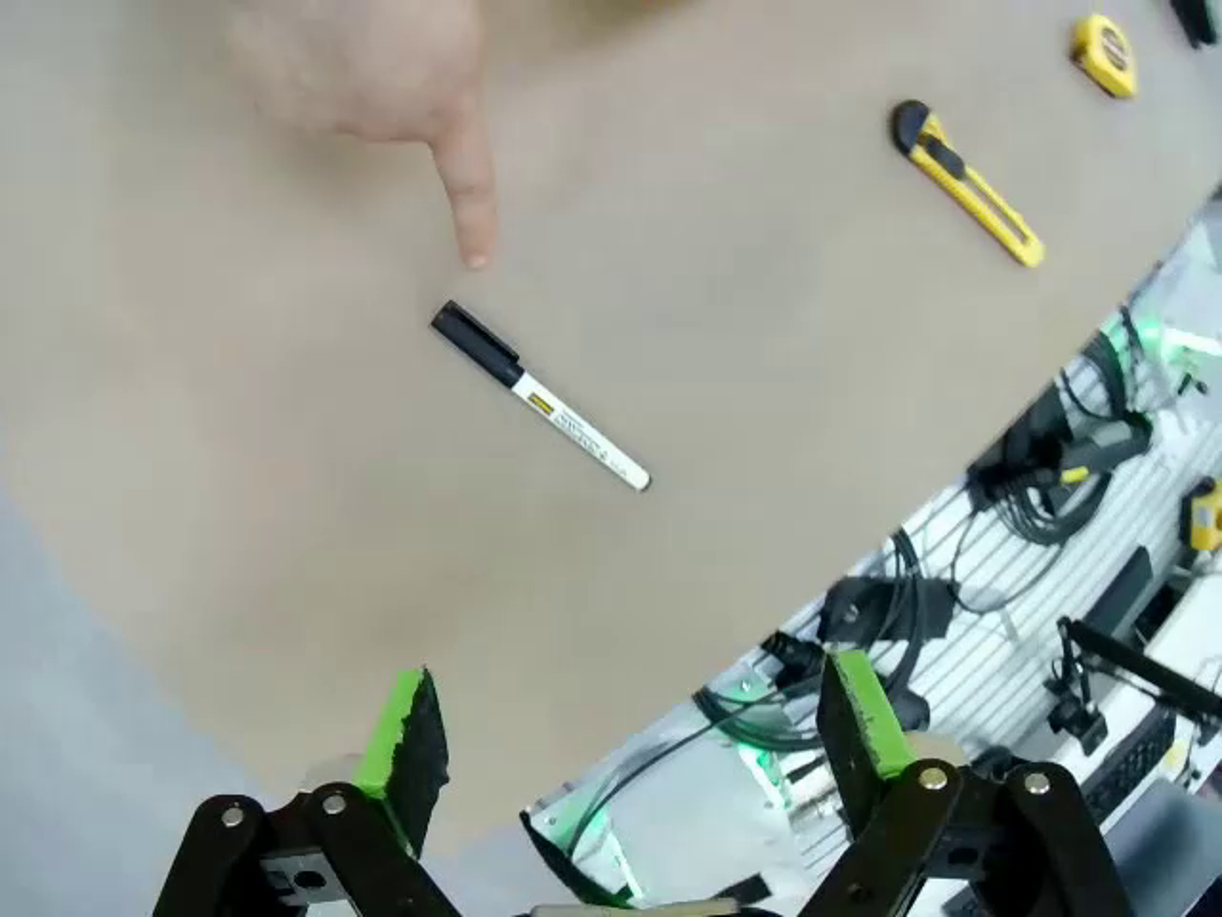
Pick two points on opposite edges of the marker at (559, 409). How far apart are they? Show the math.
True span ≈ 13.7 cm
Edges: (439, 311), (649, 482)
Span in pixels = √((649 - 439)² + (482 - 311)²) = 271 px
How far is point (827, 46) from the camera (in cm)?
33.6
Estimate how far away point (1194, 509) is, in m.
0.689
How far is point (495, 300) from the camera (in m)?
0.328
